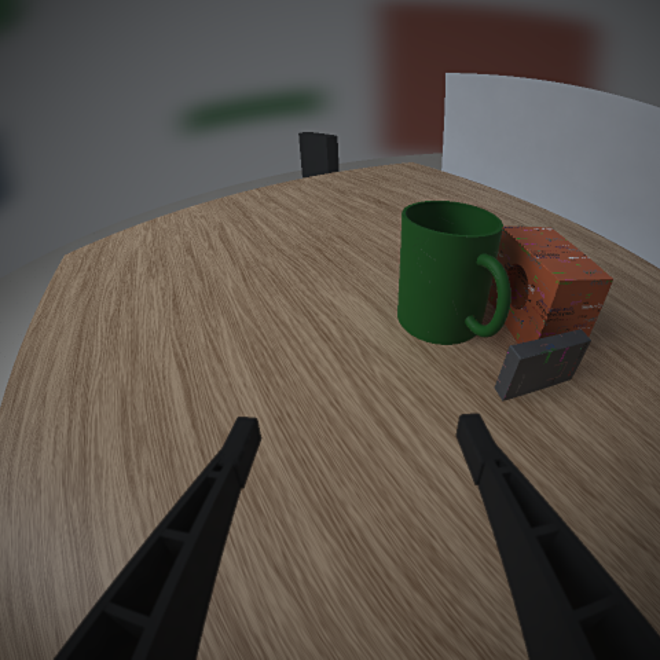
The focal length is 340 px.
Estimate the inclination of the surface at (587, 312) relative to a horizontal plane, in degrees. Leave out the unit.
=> 90
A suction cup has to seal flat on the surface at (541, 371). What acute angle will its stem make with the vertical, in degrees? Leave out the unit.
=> 90
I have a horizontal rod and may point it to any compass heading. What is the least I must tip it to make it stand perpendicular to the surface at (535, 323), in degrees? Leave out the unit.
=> 1
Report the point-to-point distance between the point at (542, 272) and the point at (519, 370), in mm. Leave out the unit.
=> 82
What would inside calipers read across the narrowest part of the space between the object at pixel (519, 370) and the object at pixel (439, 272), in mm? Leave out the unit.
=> 21
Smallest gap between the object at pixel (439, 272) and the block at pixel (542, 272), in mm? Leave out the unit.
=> 20
